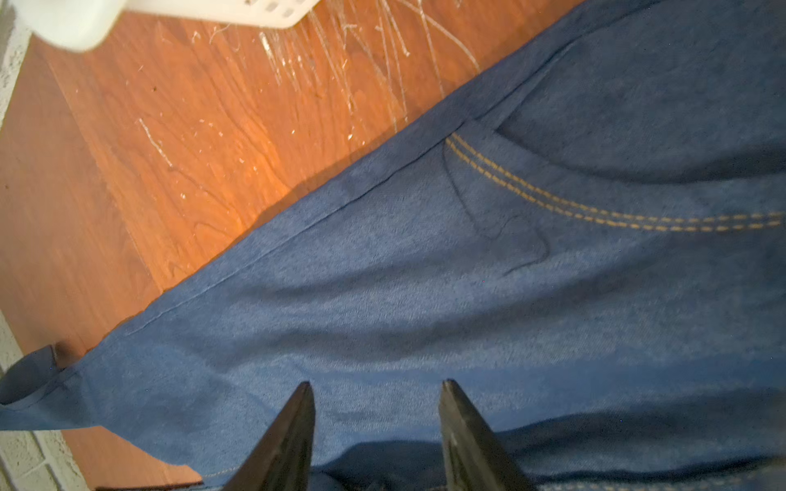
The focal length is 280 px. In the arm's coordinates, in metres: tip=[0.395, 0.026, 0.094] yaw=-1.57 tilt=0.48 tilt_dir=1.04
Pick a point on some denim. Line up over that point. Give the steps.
Denim: pixel (425, 276)
Going straight down, the gripper lands at: (430, 303)
Offset right in the image ~ -0.004 m
Offset up in the image ~ 0.015 m
Image right, in the arm's axes = (cos(yaw), sin(yaw)) = (cos(-1.57), sin(-1.57)) = (0.001, -1.000)
Image up, in the arm's axes = (-sin(yaw), cos(yaw)) = (1.000, 0.001)
Move = offset right * image right + offset up * image up = -0.004 * (0.001, -1.000) + 0.015 * (1.000, 0.001) = (0.015, 0.004) m
Goal = tip + move = (0.395, 0.026) + (0.015, 0.004) = (0.410, 0.030) m
Length of the move = sqrt(0.015**2 + 0.004**2) = 0.016 m
Lined up before the move (within 0.02 m)? 0.016 < 0.02, so yes
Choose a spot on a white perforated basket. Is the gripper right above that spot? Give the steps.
White perforated basket: pixel (85, 21)
Going straight down, the gripper lands at: (430, 303)
Offset right in the image ~ -0.088 m
Offset up in the image ~ 0.112 m
Image right, in the arm's axes = (cos(yaw), sin(yaw)) = (cos(-1.57), sin(-1.57)) = (0.001, -1.000)
Image up, in the arm's axes = (-sin(yaw), cos(yaw)) = (1.000, 0.001)
Move = offset right * image right + offset up * image up = -0.088 * (0.001, -1.000) + 0.112 * (1.000, 0.001) = (0.112, 0.088) m
Goal = tip + move = (0.395, 0.026) + (0.112, 0.088) = (0.507, 0.114) m
Length of the move = sqrt(0.112**2 + 0.088**2) = 0.142 m
Lined up (within 0.02 m)? 0.142 >= 0.02, so no
